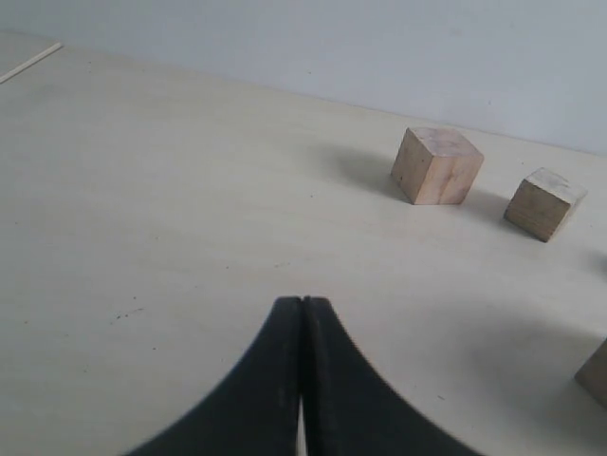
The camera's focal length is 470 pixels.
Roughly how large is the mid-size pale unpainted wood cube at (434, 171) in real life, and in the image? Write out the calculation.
Actual size ≈ 8.5 cm
Opposite edges: (423, 204), (450, 129)
Size in pixels = √((450 - 423)² + (204 - 129)²) = 80 px
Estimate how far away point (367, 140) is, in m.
0.590
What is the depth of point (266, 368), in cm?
8.2
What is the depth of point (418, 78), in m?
0.645
